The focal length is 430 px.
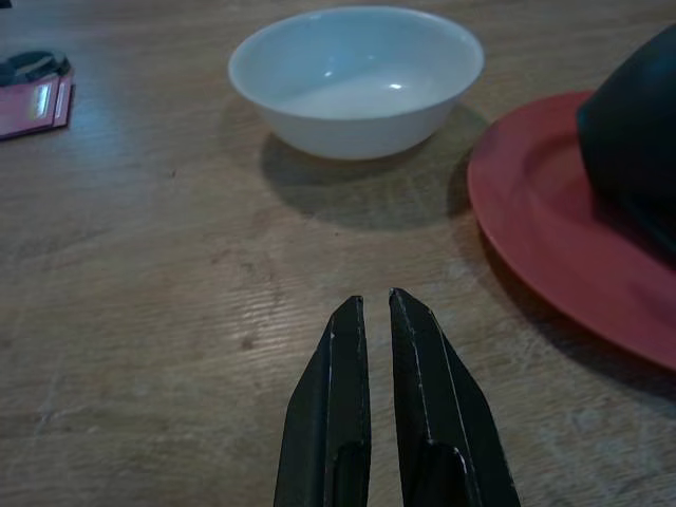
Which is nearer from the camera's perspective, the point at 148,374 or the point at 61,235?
the point at 148,374

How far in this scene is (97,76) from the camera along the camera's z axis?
1.240 feet

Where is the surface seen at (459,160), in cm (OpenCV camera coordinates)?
(7.1, -5.8, 25.9)

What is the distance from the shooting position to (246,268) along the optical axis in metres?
0.211

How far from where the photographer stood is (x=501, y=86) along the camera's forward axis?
31.7 cm

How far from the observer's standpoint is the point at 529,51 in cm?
35.7

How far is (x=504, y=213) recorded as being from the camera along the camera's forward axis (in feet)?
0.689

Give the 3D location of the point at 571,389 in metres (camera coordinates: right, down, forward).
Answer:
(0.085, 0.049, 0.160)

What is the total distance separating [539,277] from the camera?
18.1 centimetres

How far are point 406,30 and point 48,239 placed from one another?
26.0 centimetres

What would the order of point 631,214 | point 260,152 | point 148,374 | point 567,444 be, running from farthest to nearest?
point 260,152, point 631,214, point 148,374, point 567,444

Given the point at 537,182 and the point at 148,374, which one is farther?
the point at 537,182

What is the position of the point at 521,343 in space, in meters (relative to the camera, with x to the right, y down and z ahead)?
(0.072, 0.035, 0.174)

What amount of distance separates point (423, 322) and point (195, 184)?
0.684 ft

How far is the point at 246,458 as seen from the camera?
0.149 meters

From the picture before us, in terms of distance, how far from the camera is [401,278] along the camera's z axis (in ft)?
0.658

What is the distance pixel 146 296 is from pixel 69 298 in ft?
0.125

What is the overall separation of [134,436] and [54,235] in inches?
5.44

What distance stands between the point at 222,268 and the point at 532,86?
0.258m

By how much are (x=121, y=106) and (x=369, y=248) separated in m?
0.248

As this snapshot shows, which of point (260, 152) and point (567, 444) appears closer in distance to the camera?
point (567, 444)

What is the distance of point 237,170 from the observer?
26.7 centimetres

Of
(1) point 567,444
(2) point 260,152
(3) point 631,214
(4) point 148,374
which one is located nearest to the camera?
(1) point 567,444
